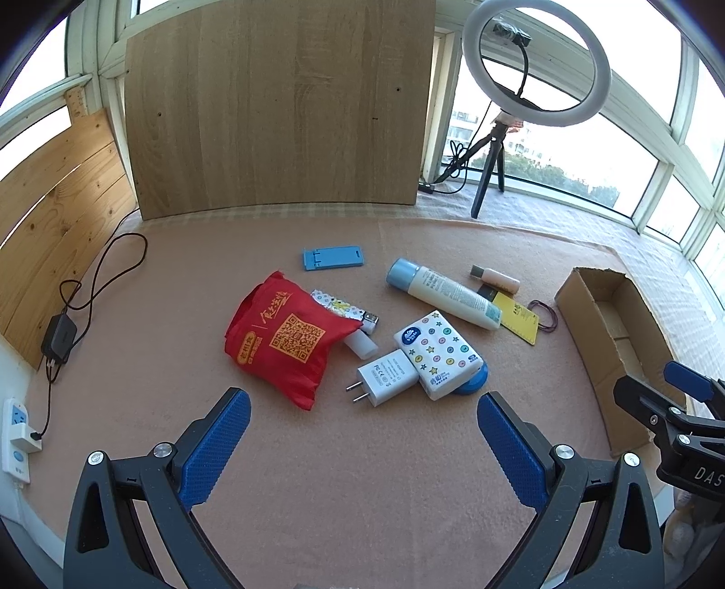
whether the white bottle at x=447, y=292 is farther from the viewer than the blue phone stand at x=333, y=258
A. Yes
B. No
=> B
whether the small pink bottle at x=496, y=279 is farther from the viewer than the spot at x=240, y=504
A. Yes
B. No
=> A
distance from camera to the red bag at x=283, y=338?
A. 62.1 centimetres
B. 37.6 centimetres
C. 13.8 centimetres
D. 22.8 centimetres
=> D
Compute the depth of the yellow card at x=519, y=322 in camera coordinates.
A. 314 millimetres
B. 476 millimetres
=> A
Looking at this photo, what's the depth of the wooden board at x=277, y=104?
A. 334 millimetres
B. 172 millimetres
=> A
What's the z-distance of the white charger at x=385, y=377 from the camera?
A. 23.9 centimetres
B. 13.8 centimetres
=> A
